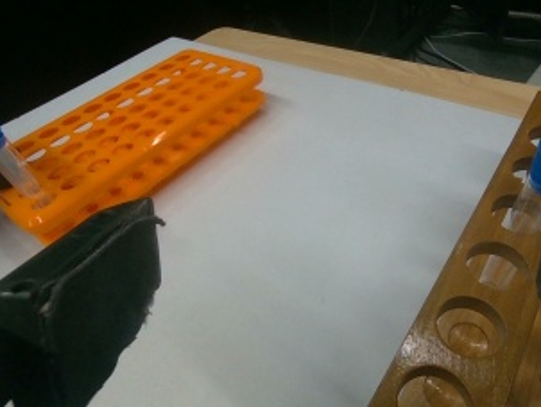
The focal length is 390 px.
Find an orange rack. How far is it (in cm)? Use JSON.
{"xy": [103, 155], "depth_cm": 31.1}
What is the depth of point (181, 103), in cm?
35.4
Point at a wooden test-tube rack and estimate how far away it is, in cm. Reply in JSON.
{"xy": [486, 337], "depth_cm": 19.9}
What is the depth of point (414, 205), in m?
0.290
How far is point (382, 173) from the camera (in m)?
0.321
